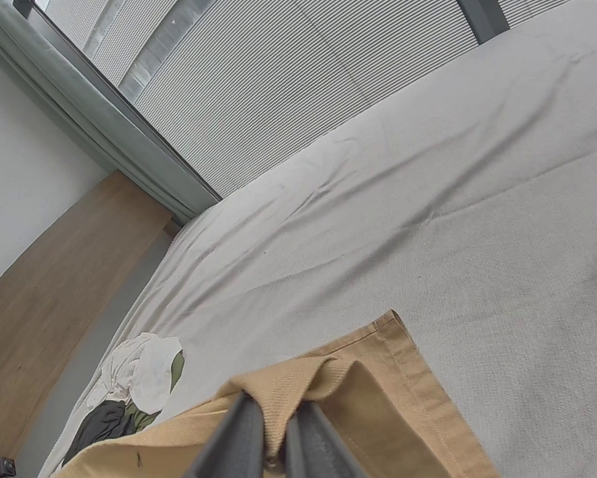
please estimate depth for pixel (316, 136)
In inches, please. 41.8 inches
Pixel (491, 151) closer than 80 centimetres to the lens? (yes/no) yes
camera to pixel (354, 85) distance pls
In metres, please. 0.921 metres
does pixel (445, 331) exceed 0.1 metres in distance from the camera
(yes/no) yes
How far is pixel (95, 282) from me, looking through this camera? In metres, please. 0.906 metres
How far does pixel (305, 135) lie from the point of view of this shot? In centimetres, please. 107.2 centimetres
